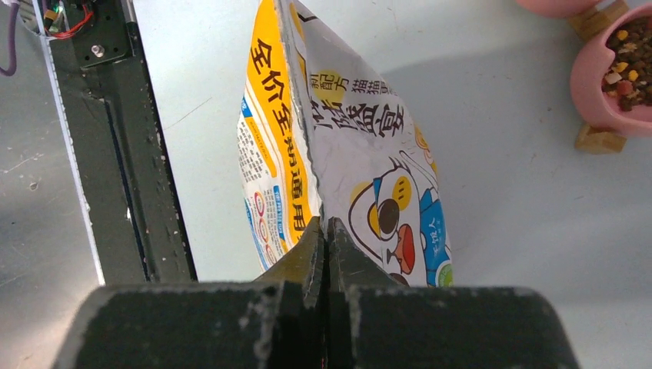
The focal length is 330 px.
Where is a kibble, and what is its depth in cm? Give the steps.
Location: (628, 76)
Edge pixels: (627, 23), (627, 111)
Size in the image = 111 - 23 = 88 px
Real size: about 8.6 cm
Depth = focal length * real size / size in the image = 330 * 8.6 / 88 = 32.2 cm
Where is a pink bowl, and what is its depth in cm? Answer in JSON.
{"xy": [598, 109], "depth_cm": 32.2}
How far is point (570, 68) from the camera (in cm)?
36.6
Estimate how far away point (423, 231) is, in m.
0.220
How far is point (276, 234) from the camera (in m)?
0.207
